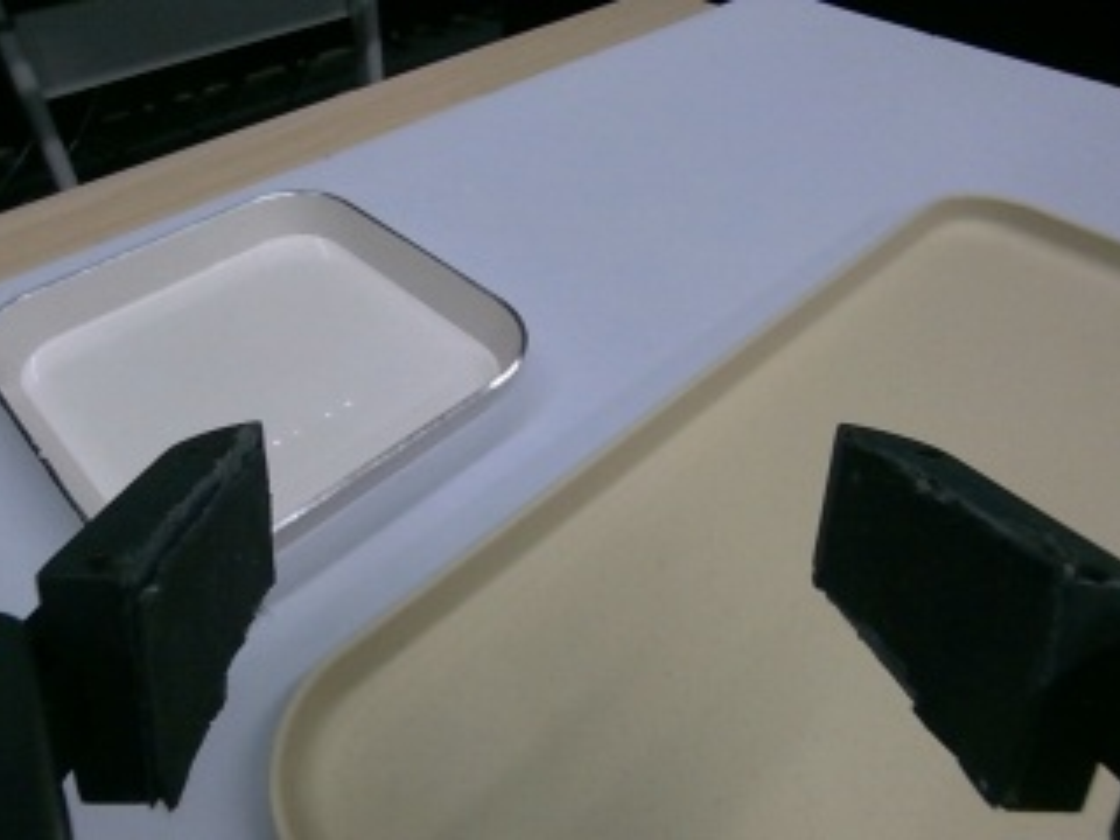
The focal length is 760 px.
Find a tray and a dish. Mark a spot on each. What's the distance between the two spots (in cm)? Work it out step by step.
Tray: at (792, 579), depth ≈ 22.1 cm
Dish: at (250, 351), depth ≈ 29.6 cm
Offset across the image ≈ 19.5 cm
Depth offset = 29.6 − 22.1 = 7.5 cm
Total distance = √(offset across the image² + depth offset²) = √(19.5² + 7.5²) = 20.9 cm
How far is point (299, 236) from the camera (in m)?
0.346
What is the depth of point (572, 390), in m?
0.281
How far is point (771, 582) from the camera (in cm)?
22.0
